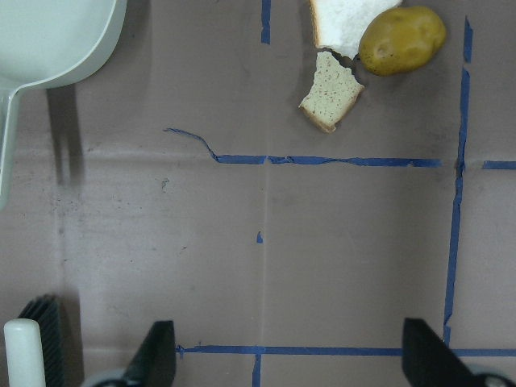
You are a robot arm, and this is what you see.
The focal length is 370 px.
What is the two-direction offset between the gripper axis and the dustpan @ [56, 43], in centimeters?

24.7cm to the left and 19.9cm up.

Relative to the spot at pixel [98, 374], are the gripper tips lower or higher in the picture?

Higher.

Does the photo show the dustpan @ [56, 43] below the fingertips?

No.

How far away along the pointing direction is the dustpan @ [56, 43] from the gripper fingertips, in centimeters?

29.4cm.

